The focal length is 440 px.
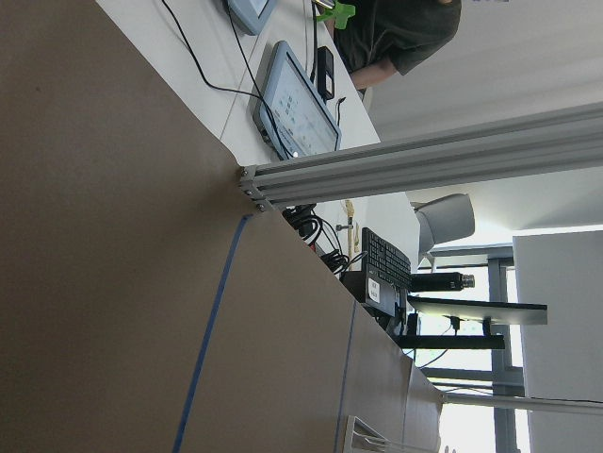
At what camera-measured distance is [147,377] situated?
0.428 m

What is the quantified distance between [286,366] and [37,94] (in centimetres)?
47.4

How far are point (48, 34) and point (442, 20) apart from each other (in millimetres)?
1425

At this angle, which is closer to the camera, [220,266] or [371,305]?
[220,266]

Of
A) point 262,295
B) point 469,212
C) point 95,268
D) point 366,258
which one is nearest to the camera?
point 95,268

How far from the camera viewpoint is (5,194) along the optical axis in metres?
0.327

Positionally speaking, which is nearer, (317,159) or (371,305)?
(317,159)

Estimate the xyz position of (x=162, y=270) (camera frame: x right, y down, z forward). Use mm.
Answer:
(-145, 43, 457)

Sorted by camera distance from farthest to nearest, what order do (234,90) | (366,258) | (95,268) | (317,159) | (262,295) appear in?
(366,258)
(234,90)
(262,295)
(317,159)
(95,268)

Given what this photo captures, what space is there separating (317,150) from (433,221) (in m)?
1.616

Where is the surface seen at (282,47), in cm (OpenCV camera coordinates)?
(-3.9, -36.0, 87.1)

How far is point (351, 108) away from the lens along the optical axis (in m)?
1.270

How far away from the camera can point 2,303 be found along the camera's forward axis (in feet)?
1.046

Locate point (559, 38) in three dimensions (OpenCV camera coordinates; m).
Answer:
(1.391, -1.031, 2.357)

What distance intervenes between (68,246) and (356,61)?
1.419 metres

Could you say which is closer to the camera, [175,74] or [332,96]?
[175,74]

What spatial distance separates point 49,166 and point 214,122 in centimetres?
38.4

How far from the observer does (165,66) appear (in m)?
0.630

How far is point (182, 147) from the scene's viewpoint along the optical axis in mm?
496

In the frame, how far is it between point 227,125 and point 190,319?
1.252 ft

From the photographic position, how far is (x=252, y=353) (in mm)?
581

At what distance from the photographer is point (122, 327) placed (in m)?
0.407

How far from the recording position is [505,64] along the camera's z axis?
2.474 meters
